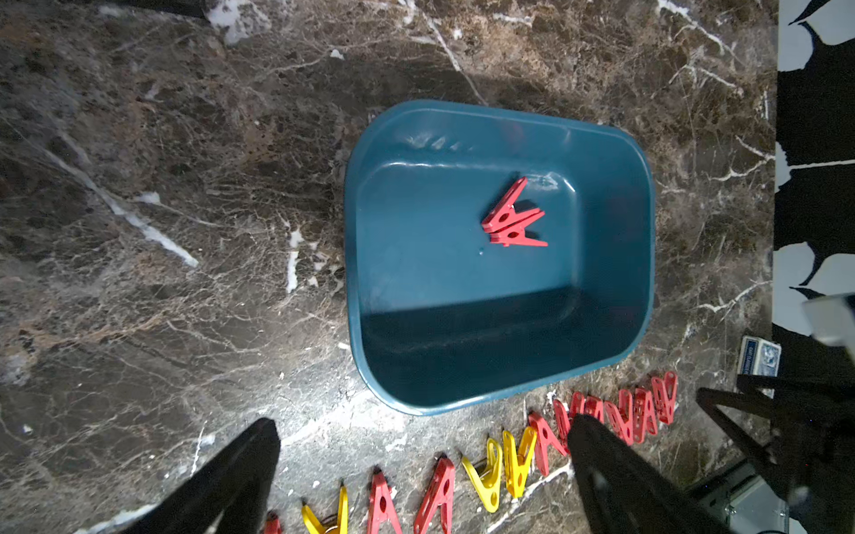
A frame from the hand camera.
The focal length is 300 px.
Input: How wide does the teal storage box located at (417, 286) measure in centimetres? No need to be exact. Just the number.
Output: 17
